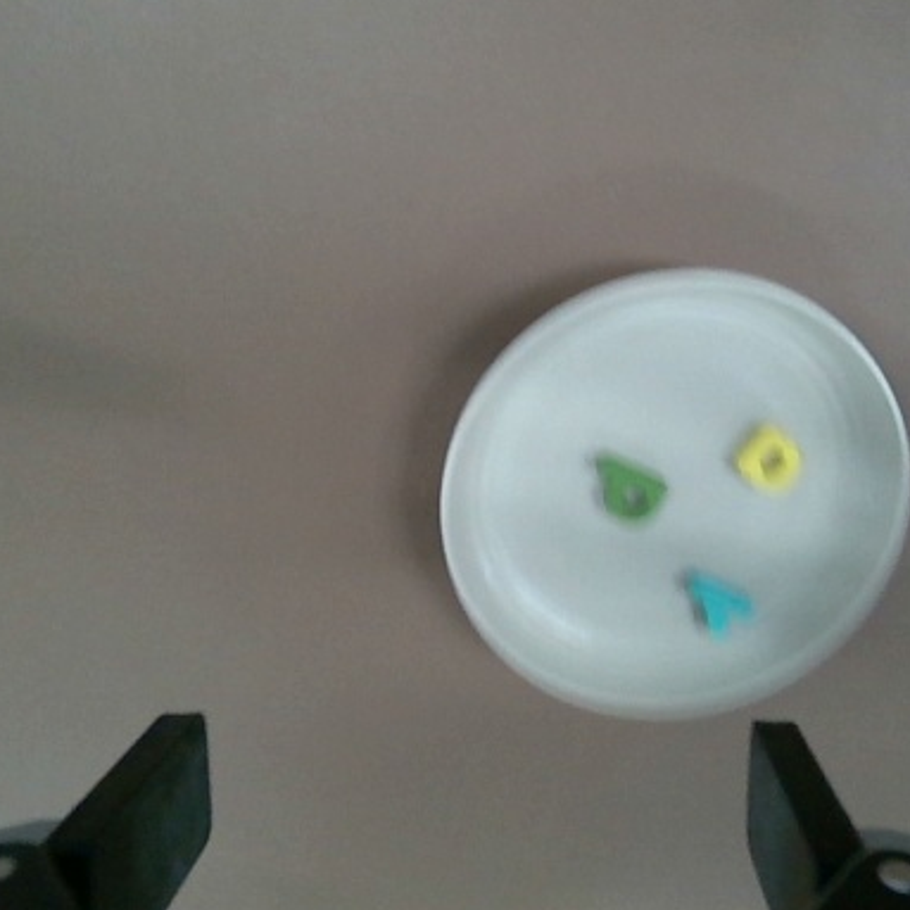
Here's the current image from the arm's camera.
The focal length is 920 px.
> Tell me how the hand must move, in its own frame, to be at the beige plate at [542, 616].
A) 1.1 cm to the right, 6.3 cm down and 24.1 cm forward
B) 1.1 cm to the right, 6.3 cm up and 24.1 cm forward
A)
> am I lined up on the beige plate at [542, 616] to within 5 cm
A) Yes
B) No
B)
